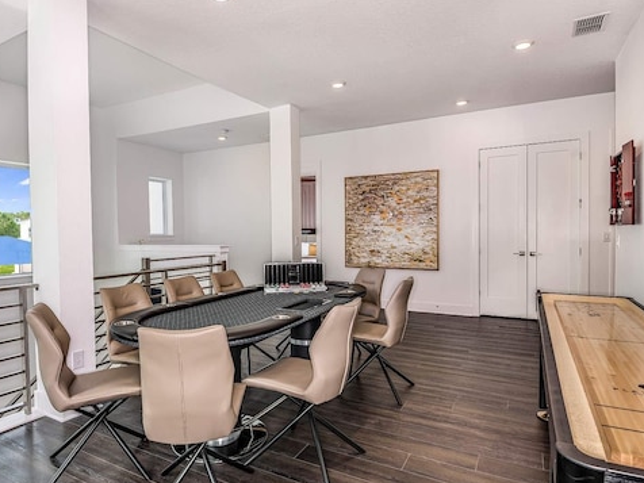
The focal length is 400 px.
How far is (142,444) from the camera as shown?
2433mm

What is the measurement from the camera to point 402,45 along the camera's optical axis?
3.64 meters

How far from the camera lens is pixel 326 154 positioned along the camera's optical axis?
6.98 metres

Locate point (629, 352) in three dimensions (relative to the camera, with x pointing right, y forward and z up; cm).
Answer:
(128, 173, -46)

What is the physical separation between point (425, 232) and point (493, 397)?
11.1 feet

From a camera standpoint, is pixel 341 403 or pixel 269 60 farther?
pixel 269 60

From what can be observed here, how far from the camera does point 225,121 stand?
5735 millimetres

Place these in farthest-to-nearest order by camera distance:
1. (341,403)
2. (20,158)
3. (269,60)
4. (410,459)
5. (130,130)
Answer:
(130,130), (20,158), (269,60), (341,403), (410,459)

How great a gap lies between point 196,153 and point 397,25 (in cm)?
564

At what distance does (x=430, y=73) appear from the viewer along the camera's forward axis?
4.34m

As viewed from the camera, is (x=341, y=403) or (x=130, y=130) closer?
(x=341, y=403)

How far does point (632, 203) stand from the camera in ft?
10.6

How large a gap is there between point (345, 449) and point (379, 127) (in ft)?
17.2

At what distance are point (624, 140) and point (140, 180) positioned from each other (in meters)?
6.85

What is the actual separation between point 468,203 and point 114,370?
5.14m

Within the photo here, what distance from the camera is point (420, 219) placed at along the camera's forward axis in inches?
247

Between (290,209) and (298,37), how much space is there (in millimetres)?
2300

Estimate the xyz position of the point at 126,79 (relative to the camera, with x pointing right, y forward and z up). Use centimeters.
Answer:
(-268, 530, 222)

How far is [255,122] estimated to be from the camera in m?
5.91

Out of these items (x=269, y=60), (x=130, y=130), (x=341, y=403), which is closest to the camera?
(x=341, y=403)

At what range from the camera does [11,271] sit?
546 centimetres

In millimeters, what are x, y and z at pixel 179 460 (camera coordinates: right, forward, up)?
(-758, 2087, -1157)

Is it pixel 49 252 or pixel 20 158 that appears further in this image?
pixel 20 158
